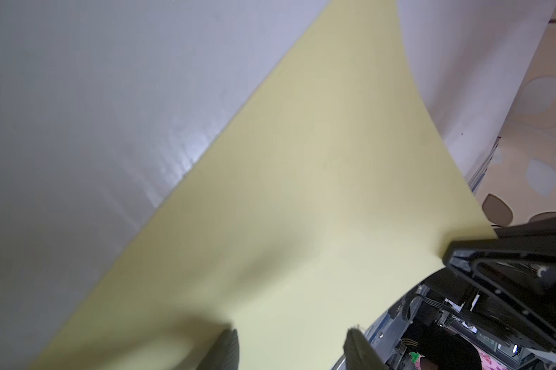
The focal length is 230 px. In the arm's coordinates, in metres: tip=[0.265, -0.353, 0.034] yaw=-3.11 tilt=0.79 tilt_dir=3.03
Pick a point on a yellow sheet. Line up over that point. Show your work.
Yellow sheet: at (268, 220)
Going straight down, the gripper lands at: (265, 313)
Offset right in the picture ≈ 0.003 m
Offset up in the picture ≈ 0.047 m
Picture right, in the arm's axes = (cos(yaw), sin(yaw)) = (cos(-3.11), sin(-3.11)) = (-1.000, -0.032)
Picture up, in the arm's axes = (-sin(yaw), cos(yaw)) = (0.032, -1.000)
Move = offset right × picture right + offset up × picture up = 0.003 × (-1.000, -0.032) + 0.047 × (0.032, -1.000) = (-0.001, -0.047) m
Target = tip + move = (0.265, -0.353) + (-0.001, -0.047) = (0.264, -0.400) m
Distance to move = √((-0.001)² + (-0.047)²) = 0.047 m
Lined up before the move (within 0.02 m)? 0.047 ≥ 0.02, so no
